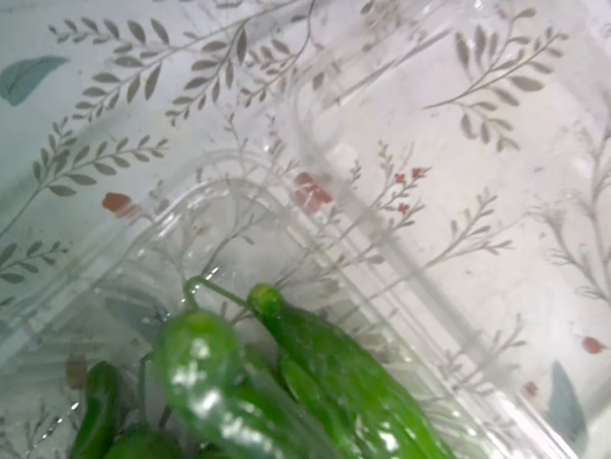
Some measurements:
> Is the spot at pixel 84,78 less than 80 mm from the camera? (yes/no)
no
> Could you figure out which of the spot at pixel 447,40 and the spot at pixel 15,194 is farther away?
spot at pixel 447,40
> How much distance lies between the spot at pixel 84,78 and the spot at pixel 447,40, point to point (millimetres)?
130
